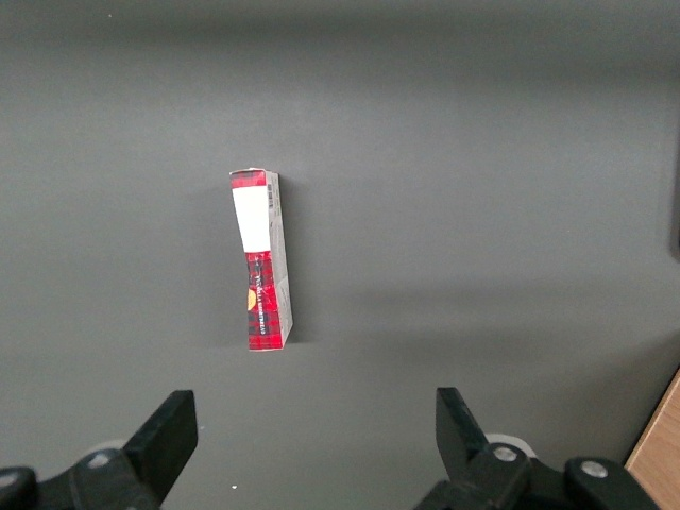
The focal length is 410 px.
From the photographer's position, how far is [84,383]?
57.1 cm

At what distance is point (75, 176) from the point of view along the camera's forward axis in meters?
0.52

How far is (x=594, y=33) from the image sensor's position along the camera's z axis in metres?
0.49

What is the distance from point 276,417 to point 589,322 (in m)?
0.45

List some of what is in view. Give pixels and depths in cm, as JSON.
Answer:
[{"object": "red-and-grey carton", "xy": [262, 260], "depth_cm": 47.3}]

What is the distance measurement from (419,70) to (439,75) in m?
0.03

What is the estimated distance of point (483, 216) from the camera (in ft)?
1.73

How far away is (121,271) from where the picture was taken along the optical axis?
0.54m

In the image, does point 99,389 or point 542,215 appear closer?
point 542,215

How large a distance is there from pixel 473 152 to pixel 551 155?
0.324ft

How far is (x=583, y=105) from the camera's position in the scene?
502 millimetres

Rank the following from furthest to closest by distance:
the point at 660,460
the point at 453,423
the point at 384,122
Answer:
1. the point at 660,460
2. the point at 384,122
3. the point at 453,423

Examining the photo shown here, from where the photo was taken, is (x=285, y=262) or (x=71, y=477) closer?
(x=71, y=477)

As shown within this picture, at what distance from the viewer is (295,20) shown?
1.591 feet

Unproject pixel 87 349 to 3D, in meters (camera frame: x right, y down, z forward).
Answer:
(-0.349, 0.121, 0.560)

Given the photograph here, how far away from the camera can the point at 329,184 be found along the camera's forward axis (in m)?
0.52

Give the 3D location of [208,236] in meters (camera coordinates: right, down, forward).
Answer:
(-0.173, -0.031, 0.532)

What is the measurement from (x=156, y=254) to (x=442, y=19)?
0.46m
